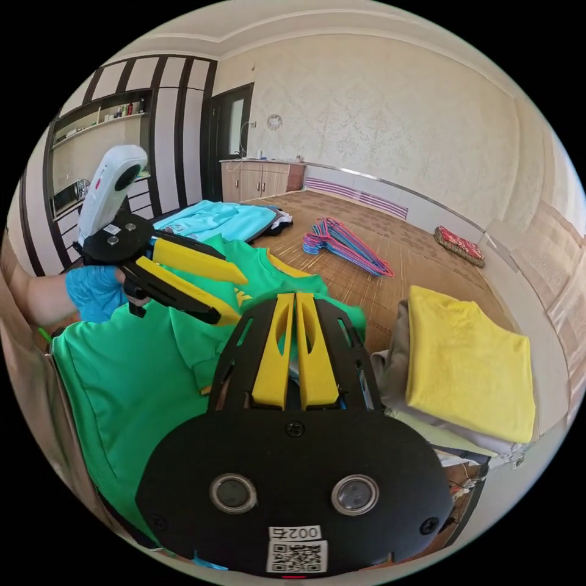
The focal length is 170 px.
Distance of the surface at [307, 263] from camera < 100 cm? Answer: Yes
